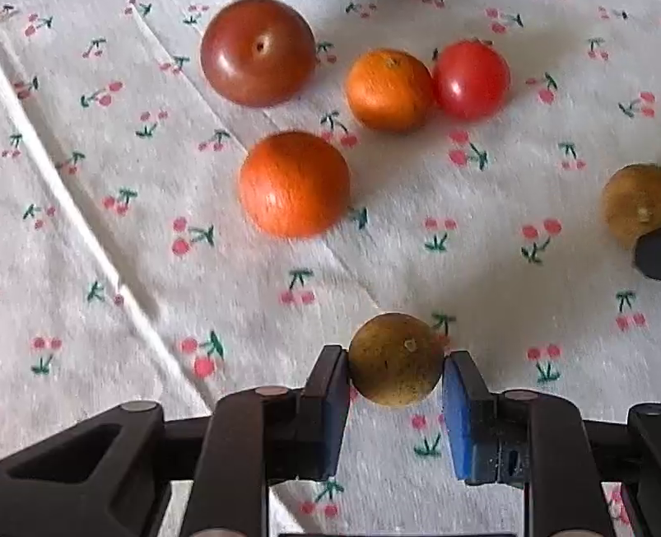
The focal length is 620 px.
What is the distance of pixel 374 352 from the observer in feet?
0.481

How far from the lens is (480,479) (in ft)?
0.357

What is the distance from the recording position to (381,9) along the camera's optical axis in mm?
249

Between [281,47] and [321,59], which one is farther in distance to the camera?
[321,59]

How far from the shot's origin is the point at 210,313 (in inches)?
7.34

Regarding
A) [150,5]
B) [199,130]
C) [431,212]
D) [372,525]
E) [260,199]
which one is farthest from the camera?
[150,5]

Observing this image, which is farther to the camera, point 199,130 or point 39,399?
point 199,130

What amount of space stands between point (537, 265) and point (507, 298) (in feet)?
0.053

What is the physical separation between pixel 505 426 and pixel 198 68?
7.55 inches

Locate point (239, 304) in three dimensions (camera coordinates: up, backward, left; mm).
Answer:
(-11, -187, 28)

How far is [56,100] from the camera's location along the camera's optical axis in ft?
0.771

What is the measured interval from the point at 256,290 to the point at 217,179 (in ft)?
0.152

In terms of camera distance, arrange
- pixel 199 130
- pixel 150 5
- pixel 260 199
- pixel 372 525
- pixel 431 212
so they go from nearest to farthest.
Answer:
pixel 372 525, pixel 260 199, pixel 431 212, pixel 199 130, pixel 150 5

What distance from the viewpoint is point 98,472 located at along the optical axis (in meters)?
0.077

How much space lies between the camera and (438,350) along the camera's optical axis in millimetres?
150

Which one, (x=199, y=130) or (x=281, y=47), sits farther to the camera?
(x=199, y=130)

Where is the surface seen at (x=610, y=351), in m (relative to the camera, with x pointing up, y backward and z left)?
(-0.027, -0.173, -0.085)

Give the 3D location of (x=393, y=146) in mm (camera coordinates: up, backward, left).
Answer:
(43, -213, -22)

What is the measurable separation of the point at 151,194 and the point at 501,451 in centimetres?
15.3

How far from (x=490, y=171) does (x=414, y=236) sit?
0.038 m

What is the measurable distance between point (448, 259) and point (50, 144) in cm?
15.9

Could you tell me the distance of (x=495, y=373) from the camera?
17.4 centimetres

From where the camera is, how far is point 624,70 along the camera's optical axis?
0.735ft
